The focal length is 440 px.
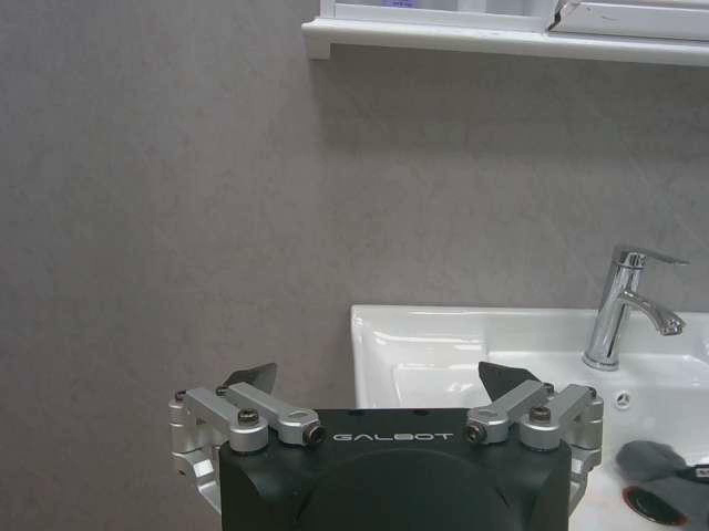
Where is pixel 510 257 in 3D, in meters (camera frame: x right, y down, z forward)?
(0.242, -0.022, 0.689)

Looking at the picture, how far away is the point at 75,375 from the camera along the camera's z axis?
70.0 cm

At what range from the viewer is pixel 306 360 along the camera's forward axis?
71.7 centimetres

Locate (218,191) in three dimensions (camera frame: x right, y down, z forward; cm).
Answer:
(-20.4, -11.7, 64.0)

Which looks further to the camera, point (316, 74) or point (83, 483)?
point (83, 483)

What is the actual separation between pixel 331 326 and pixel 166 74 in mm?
438

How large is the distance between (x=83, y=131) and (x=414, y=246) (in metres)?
0.506

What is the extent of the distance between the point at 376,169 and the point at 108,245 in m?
0.418

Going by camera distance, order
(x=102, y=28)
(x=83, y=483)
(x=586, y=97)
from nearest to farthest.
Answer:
(x=102, y=28)
(x=586, y=97)
(x=83, y=483)

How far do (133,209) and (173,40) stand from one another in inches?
9.57

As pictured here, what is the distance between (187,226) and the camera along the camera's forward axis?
2.134 feet

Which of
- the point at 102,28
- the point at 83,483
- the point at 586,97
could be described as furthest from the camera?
the point at 83,483

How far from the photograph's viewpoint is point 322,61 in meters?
0.602

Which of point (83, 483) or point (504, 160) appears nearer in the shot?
point (504, 160)

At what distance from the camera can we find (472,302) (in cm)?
70.5

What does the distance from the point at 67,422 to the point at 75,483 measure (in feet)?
0.406

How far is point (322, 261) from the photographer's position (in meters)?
0.676

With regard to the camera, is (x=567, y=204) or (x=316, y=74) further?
(x=567, y=204)

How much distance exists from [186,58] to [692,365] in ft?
2.928

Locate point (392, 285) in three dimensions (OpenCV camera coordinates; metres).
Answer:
(0.056, 0.023, 0.692)

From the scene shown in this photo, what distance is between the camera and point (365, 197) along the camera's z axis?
654 millimetres

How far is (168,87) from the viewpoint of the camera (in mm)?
600

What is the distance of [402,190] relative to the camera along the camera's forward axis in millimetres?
654
